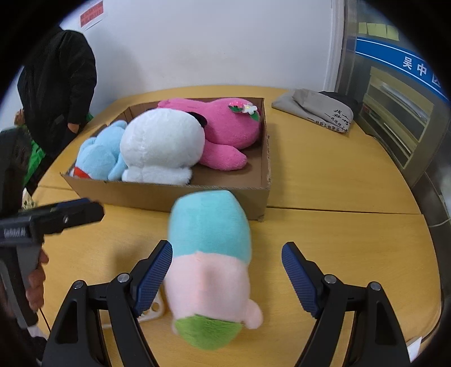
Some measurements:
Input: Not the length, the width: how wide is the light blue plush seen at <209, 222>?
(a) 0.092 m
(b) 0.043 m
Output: a
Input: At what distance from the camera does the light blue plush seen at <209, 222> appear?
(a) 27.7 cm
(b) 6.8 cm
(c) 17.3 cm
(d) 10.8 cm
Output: c
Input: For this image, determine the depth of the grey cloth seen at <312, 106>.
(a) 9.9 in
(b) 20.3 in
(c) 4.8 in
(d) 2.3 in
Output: b
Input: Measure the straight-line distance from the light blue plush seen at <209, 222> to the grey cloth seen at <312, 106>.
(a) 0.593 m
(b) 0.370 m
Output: a
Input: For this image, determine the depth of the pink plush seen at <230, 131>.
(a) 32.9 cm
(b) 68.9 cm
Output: a
